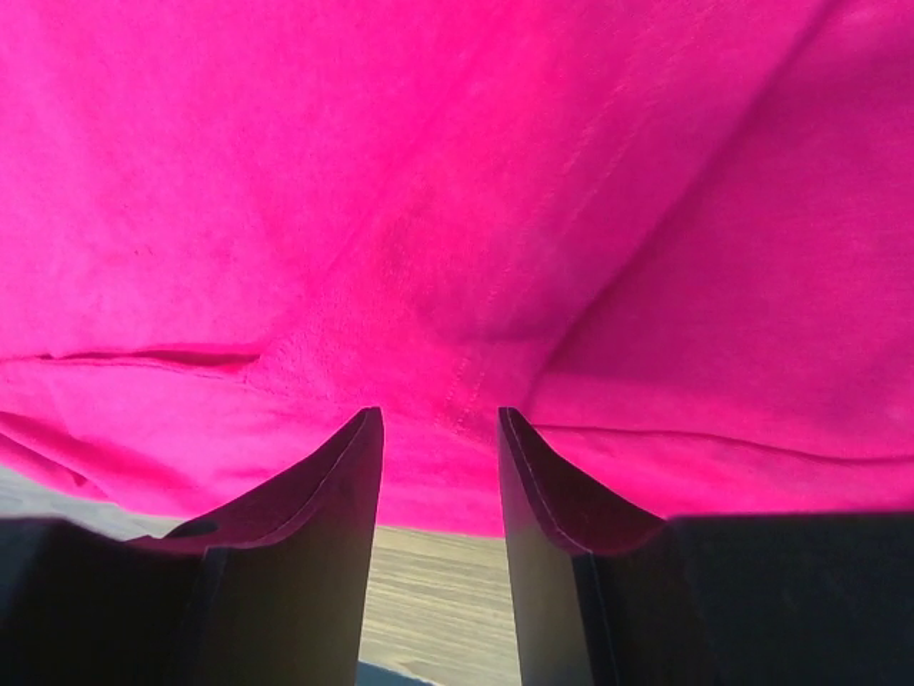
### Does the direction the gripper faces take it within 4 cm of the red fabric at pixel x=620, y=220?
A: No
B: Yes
A

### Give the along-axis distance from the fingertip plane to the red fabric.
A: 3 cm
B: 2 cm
B

